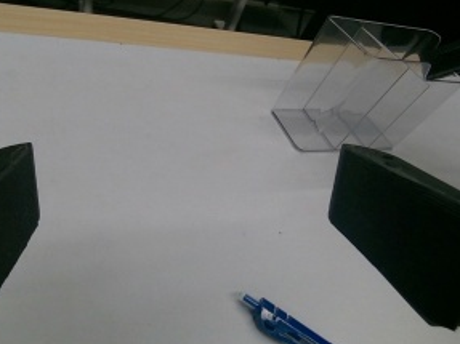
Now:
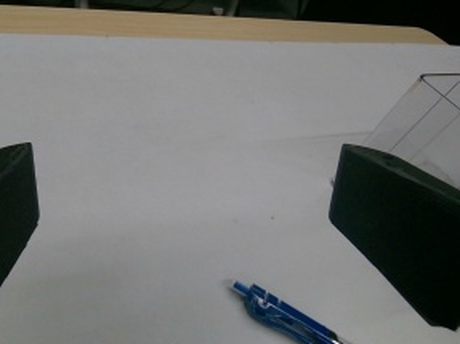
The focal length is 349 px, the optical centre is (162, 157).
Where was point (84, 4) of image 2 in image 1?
[88, 8]
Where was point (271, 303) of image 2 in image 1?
[280, 317]
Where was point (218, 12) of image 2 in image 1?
[220, 25]
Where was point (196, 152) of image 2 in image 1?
[207, 164]
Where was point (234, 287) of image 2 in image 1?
[244, 300]
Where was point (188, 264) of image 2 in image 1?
[199, 275]
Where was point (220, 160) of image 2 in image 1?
[230, 173]
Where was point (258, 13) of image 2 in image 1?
[259, 29]
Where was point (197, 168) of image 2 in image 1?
[208, 180]
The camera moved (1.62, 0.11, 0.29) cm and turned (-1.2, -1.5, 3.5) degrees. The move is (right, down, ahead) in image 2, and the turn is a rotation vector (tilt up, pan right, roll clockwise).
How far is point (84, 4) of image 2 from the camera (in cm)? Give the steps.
Match in image 1: (88, 8)
Lens distortion: small
Corrected for the turn = (88, 8) rotated by (1.2, 1.5, -3.5) degrees = (88, 5)
Disparity in x = 88 − 84 = 4 px, too small to triangulate
Estimated depth ≈ 156.0 cm
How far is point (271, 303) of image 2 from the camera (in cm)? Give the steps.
Match in image 1: (280, 317)
Lens distortion: small
Corrected for the turn = (280, 317) rotated by (1.2, 1.5, -3.5) degrees = (299, 302)
Disparity in x = 299 − 271 = 28 px
Pixels from centre = 299 − 162 = 137 px
Depth = (focal length × move right − pixels from centre × move ahead) / disparity = (349 × 1.62 − 137 × 0.29) / 28 = (565.38 − 39.73) / 28 = 525.65 / 28 = 18.8 cm
